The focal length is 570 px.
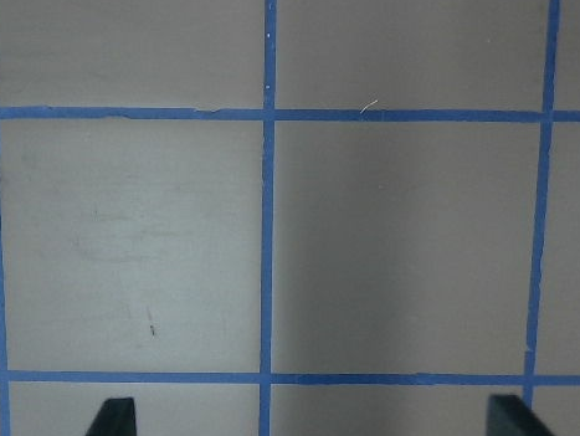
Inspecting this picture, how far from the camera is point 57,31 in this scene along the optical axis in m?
0.478

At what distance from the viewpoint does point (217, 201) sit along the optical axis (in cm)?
50.4

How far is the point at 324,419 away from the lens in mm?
537

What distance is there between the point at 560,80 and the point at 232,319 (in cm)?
35.4

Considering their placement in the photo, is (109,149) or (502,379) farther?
(502,379)

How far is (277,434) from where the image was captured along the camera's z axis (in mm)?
537

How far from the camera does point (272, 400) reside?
532mm

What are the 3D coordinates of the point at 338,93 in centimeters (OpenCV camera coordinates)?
(4.2, -10.7, 49.5)

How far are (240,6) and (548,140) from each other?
0.290m

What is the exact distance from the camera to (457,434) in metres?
0.543

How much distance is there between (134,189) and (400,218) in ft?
0.774

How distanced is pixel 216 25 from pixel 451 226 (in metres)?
0.269

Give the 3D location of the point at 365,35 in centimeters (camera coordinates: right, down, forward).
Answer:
(6.5, -15.6, 48.9)

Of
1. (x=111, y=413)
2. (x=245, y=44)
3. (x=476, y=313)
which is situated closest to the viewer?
(x=111, y=413)

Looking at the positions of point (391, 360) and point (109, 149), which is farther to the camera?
point (391, 360)

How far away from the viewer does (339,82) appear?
49.4 centimetres

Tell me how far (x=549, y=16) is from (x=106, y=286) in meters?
0.451

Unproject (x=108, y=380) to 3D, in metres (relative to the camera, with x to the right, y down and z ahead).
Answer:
(-0.166, 0.149, 0.524)

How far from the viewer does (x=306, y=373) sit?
53.0 centimetres

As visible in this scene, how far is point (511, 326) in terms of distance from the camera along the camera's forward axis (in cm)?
53.0

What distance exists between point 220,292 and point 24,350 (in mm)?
188

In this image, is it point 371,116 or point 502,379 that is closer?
point 371,116

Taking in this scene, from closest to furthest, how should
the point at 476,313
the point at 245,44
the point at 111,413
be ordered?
the point at 111,413 → the point at 245,44 → the point at 476,313
